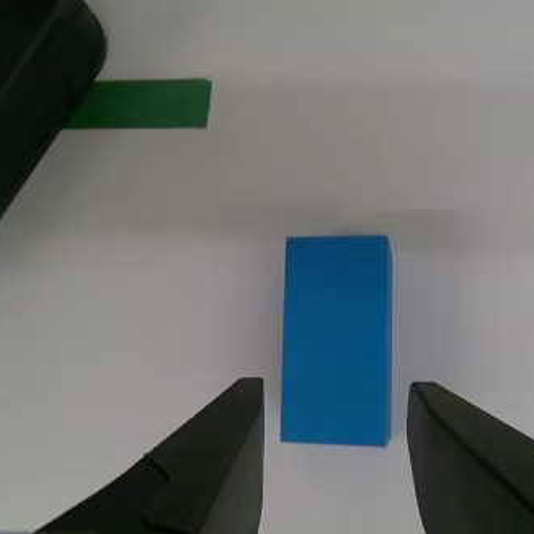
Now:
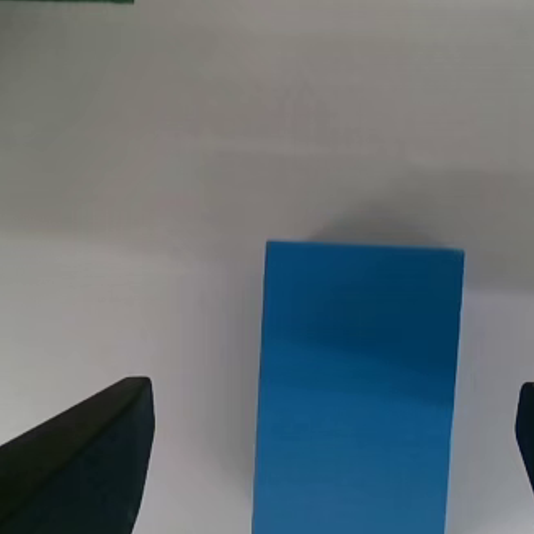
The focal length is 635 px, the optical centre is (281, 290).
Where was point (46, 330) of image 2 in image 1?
[146, 319]
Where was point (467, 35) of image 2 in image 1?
[394, 138]
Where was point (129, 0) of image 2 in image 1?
[204, 126]
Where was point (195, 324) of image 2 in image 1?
[240, 309]
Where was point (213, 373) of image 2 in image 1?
[252, 338]
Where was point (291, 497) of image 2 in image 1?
[301, 377]
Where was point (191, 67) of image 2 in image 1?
[238, 161]
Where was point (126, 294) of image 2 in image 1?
[198, 294]
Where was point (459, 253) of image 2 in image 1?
[385, 239]
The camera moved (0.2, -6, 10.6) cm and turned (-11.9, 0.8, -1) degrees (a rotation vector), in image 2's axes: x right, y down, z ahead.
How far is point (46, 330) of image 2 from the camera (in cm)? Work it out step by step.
Match in image 1: (146, 319)
Lens distortion: small
With the camera's turn undone = (146, 319) rotated by (11.9, -0.8, 1) degrees = (136, 184)
Parallax in y = 184 − 330 = -146 px
Pixels from centre = 184 − 290 = -106 px
Depth = (focal length × move down − pixels from centre × move ahead) / parallax = (635 × (-6) − (-106) × 10.6) / (-146) = (-3810 − (-1123.6)) / (-146) = -2686.4 / (-146) = 18.4 cm
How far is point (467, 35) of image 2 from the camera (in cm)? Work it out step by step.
Match in image 1: (394, 138)
Lens distortion: small
With the camera's turn undone = (394, 138) rotated by (11.9, -0.8, 1) degrees = (397, -8)
Parallax in x = 397 − 467 = -70 px
Pixels from centre = 397 − 281 = 116 px
Depth = (focal length × move right − pixels from centre × move ahead) / parallax = (635 × 0.2 − 116 × 10.6) / (-70) = (127 − 1229.6) / (-70) = -1102.6 / (-70) = 15.8 cm
